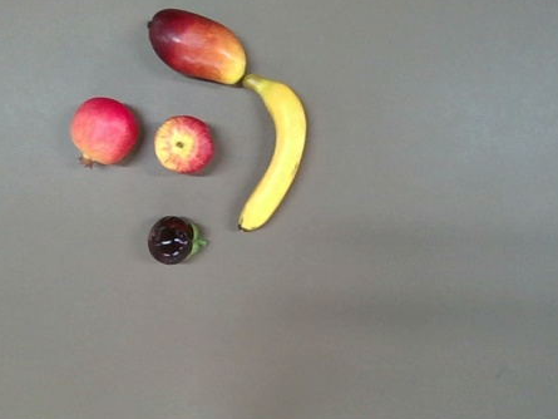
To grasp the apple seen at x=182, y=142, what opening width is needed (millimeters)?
Measured across, the apple seen at x=182, y=142 comes to 69 mm.
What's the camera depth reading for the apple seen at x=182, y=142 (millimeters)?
The depth at the apple seen at x=182, y=142 is 570 mm.
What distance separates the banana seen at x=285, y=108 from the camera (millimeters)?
The range from the camera to the banana seen at x=285, y=108 is 579 mm.
